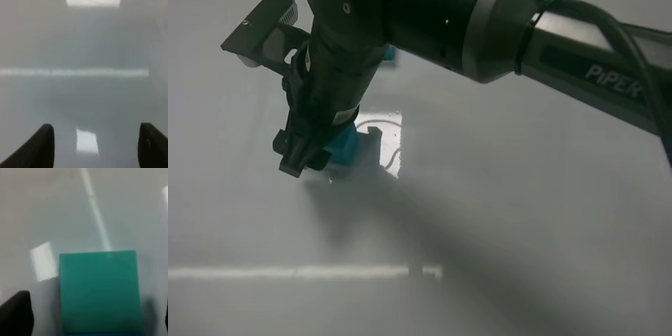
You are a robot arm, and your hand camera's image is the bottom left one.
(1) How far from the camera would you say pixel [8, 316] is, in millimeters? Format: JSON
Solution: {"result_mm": 93}
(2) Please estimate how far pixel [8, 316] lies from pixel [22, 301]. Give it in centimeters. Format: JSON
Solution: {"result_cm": 1.5}
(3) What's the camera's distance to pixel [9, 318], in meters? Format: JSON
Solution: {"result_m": 0.094}
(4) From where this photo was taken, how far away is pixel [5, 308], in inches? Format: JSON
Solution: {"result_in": 3.8}
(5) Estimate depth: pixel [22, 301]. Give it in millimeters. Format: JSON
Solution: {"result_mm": 108}
